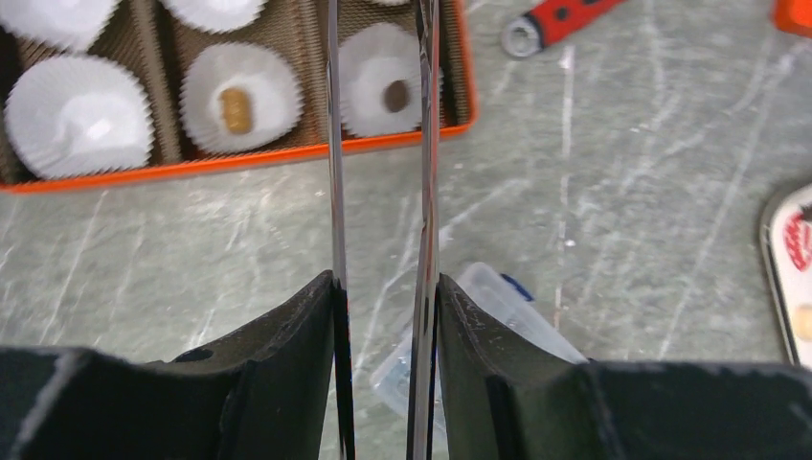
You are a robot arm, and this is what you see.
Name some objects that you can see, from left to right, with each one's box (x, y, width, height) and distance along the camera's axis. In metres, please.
white paper cup liner: [5, 55, 148, 124], 0.295 m
white paper cup liner: [181, 43, 122, 110], 0.316 m
brown candy: [219, 87, 34, 47], 0.306 m
white paper cup liner: [339, 23, 82, 114], 0.324 m
clear plastic container: [371, 263, 215, 177], 0.327 m
brown candy: [383, 80, 27, 33], 0.327 m
red tool: [502, 0, 122, 58], 0.342 m

